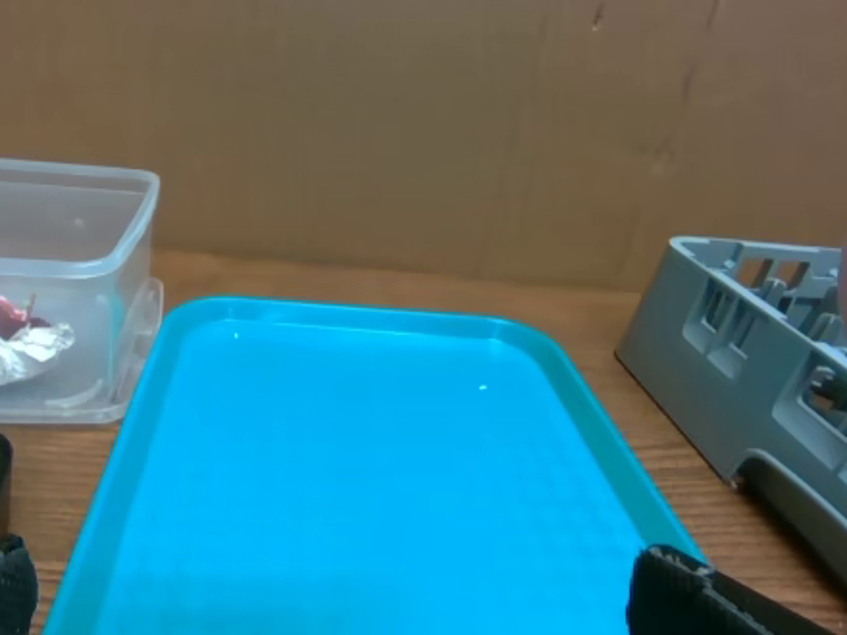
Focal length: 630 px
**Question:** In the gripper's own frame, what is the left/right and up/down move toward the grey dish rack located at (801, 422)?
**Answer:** right by 264 mm and down by 119 mm

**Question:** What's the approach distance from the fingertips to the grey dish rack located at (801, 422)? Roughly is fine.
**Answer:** approximately 225 mm

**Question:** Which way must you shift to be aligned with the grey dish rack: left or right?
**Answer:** right

